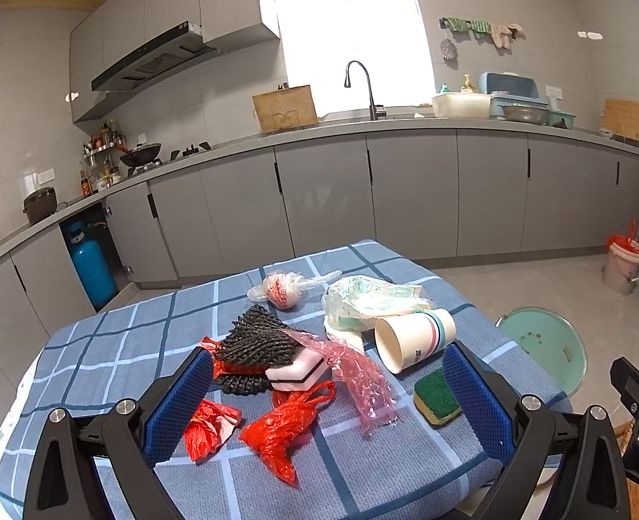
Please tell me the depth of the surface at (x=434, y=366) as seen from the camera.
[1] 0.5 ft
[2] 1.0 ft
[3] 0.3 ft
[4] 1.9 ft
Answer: [2]
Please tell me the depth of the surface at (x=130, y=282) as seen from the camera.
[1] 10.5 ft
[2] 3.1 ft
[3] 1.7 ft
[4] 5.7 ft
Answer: [4]
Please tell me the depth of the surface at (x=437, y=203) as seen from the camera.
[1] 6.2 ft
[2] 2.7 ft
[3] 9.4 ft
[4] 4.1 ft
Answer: [4]
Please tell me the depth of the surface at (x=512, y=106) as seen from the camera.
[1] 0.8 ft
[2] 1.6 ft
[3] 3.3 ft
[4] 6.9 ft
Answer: [3]
